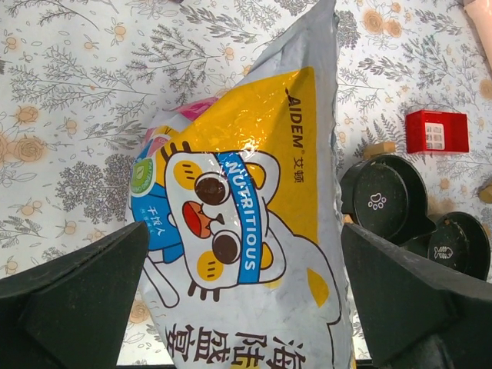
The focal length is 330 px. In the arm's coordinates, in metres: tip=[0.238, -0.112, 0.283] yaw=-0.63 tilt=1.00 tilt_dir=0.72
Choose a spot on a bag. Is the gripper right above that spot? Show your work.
Bag: at (234, 201)
Going straight down, the gripper lands at: (199, 225)
Offset right in the image ≈ 0.021 m
Offset up in the image ≈ 0.018 m
Image right, in the arm's axes = (cos(yaw), sin(yaw)) = (cos(-0.63), sin(-0.63)) = (0.808, -0.589)
Image up, in the arm's axes = (-sin(yaw), cos(yaw)) = (0.589, 0.808)
Move = offset right × image right + offset up × image up = 0.021 × (0.808, -0.589) + 0.018 × (0.589, 0.808) = (0.028, 0.002) m
Target = tip + move = (0.238, -0.112) + (0.028, 0.002) = (0.266, -0.110) m
Distance to move = √(0.028² + 0.002²) = 0.028 m
Lined up (within 0.02 m)? 0.028 ≥ 0.02, so no
